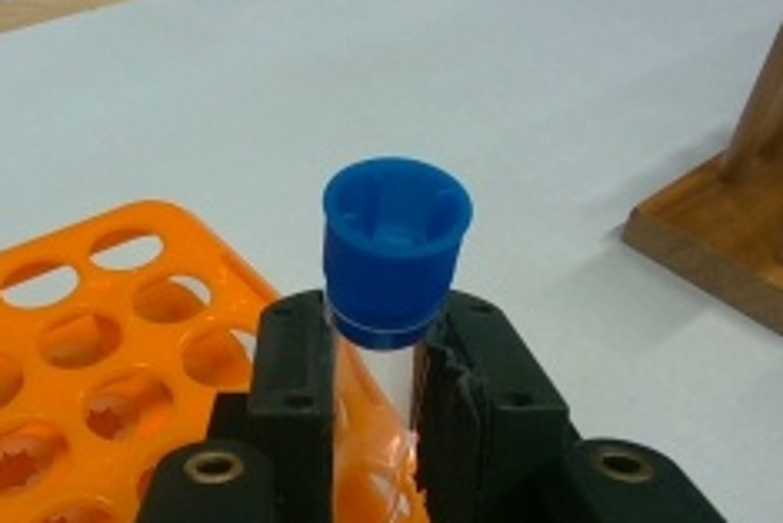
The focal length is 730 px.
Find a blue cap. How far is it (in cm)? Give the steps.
Pixel: (398, 204)
Edges: (398, 161), (398, 348)
Size in pixels = 348 - 161 = 187 px
Physical size ≈ 1.9 cm
Distance = focal length × physical size / size in pixels = 730 × 1.9 / 187 = 7.4 cm
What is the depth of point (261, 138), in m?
0.31
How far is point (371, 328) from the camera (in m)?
0.07
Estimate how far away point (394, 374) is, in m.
0.08
